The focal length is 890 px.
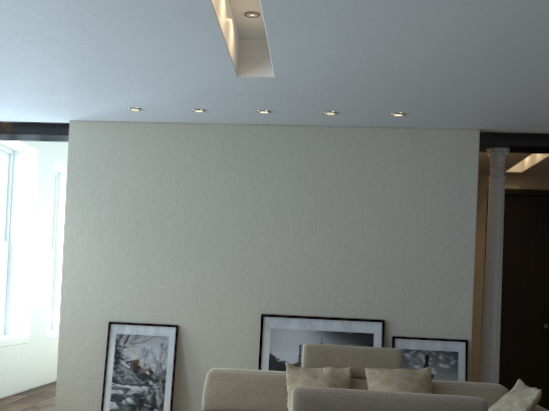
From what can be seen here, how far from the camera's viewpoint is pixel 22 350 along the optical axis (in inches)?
415

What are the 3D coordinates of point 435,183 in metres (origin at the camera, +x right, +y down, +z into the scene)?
(1.53, -0.20, 8.71)

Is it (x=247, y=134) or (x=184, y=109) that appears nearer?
(x=184, y=109)

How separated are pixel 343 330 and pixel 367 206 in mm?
1223

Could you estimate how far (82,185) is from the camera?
8869 millimetres

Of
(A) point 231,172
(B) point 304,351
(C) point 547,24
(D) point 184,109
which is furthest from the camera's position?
(A) point 231,172

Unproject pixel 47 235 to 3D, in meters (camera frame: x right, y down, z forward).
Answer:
(-2.97, 0.38, 11.47)

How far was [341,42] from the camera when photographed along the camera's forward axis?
19.6ft

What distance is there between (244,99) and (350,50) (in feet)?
5.84

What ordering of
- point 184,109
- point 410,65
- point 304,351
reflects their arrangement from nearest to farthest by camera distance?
point 410,65 < point 304,351 < point 184,109

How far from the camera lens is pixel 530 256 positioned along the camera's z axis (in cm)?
1158

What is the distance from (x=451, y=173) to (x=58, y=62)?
396cm

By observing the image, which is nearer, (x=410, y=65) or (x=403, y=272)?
(x=410, y=65)

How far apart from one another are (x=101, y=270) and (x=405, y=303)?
3.00m

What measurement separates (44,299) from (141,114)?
12.9 ft

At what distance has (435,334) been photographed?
8559 mm

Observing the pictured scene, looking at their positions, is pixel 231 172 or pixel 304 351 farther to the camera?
pixel 231 172

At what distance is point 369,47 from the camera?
19.9ft

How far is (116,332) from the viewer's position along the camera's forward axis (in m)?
8.67

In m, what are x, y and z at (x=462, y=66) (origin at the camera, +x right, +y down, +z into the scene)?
(1.31, -0.97, 6.50)

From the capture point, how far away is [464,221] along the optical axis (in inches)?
341

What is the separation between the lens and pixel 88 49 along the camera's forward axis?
629 cm

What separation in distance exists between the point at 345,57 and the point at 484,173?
18.9 ft
